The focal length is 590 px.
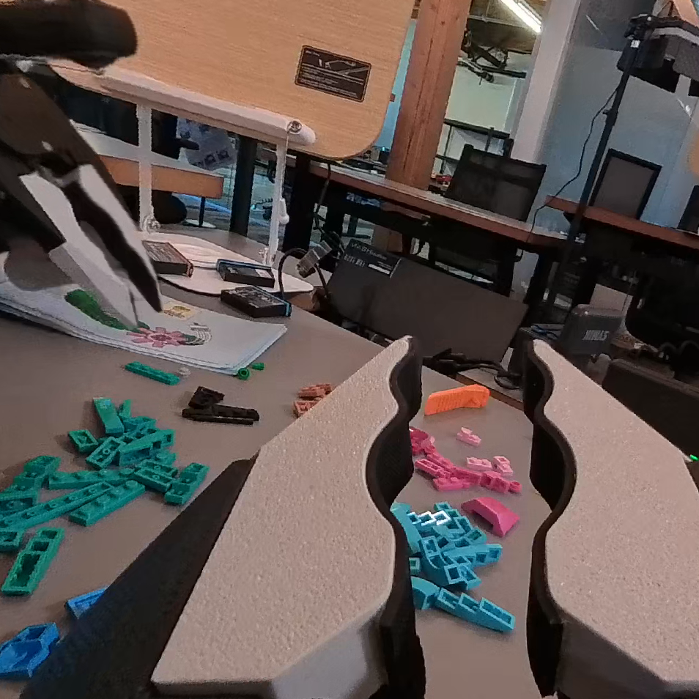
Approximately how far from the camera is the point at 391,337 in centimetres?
68.1

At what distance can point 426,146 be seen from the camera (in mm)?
3079

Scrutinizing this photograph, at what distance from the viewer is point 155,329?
48.3 cm

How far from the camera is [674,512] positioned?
0.247ft

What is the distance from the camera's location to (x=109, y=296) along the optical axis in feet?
1.36

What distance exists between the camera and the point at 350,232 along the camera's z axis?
358.3cm
